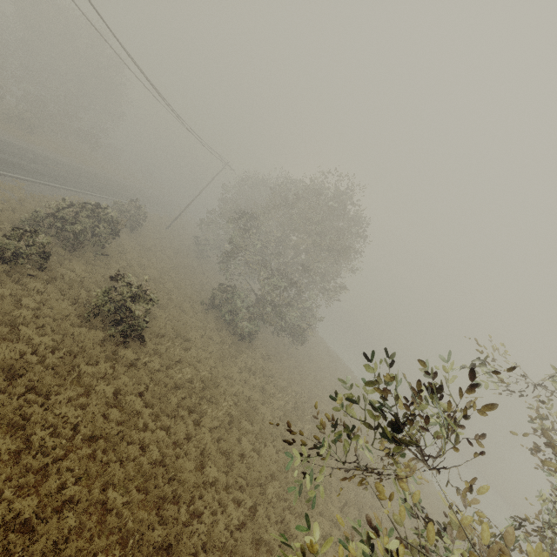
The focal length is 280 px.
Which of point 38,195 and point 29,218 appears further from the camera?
point 38,195

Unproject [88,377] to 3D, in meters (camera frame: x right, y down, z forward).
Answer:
(-6.85, 3.56, 10.03)

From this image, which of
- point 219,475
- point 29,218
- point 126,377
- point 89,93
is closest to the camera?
point 219,475

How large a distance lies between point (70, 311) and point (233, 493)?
9893 millimetres

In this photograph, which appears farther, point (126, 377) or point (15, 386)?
point (126, 377)

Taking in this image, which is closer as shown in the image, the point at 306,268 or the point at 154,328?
the point at 154,328

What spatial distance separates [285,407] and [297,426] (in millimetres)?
1294

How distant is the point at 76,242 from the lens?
1616 cm

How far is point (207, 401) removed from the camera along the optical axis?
12.5 meters

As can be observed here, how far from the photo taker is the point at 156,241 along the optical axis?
29500 mm

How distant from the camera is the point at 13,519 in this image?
606 centimetres

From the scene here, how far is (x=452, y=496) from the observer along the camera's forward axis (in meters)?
25.0

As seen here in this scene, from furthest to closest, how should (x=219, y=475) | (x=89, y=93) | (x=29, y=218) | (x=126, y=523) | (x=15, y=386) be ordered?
(x=89, y=93)
(x=29, y=218)
(x=219, y=475)
(x=15, y=386)
(x=126, y=523)

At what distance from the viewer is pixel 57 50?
113 ft

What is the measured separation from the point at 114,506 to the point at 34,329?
626cm

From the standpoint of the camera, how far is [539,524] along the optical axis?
3381cm

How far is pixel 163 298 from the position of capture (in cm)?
1866

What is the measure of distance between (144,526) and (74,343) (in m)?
6.82

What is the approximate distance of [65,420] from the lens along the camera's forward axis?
27.9 feet

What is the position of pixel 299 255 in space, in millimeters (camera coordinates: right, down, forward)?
(1790, -1936, 23375)
